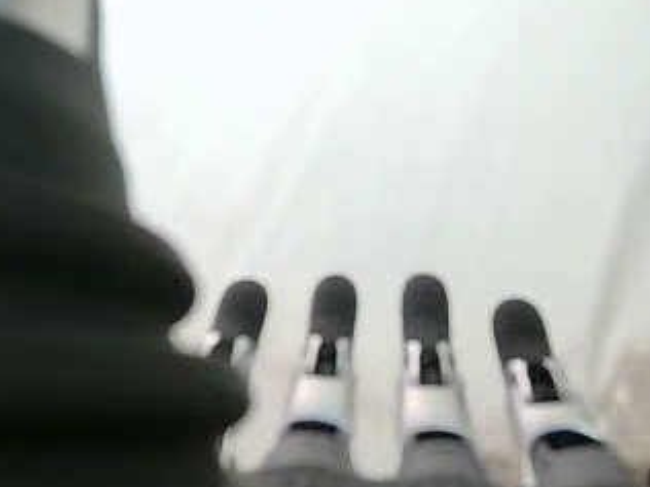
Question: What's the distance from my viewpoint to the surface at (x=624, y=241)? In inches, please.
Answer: approx. 12.4 in

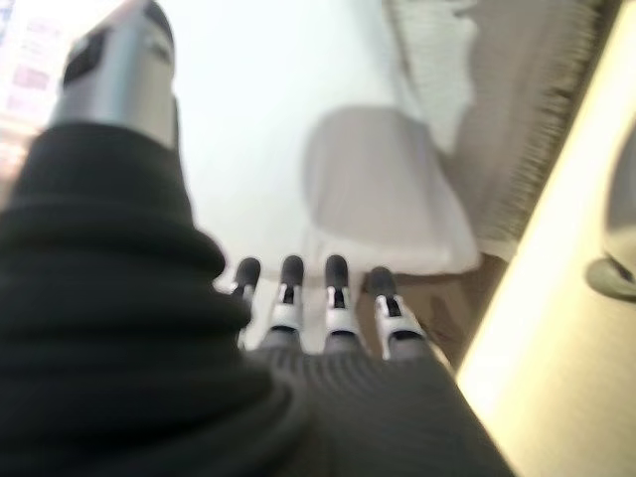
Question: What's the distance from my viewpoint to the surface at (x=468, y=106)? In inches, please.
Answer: approx. 16.5 in

